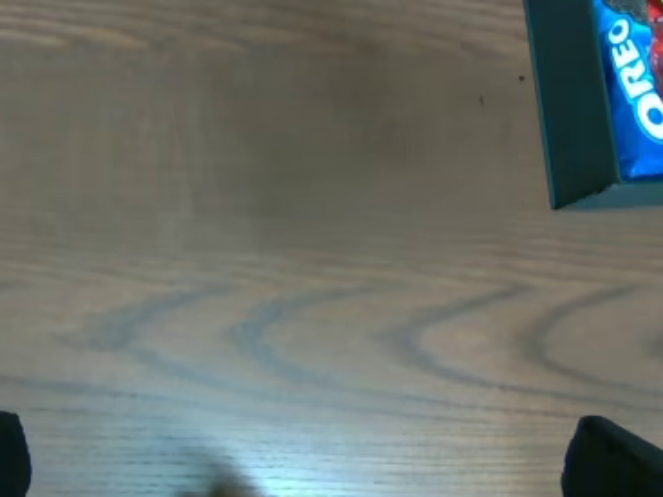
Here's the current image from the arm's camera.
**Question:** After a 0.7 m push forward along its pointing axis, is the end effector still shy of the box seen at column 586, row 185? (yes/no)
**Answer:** no

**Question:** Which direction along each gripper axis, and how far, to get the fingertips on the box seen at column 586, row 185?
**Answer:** right: 0.200 m; down: 0.070 m; forward: 0.303 m

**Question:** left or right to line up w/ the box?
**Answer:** right

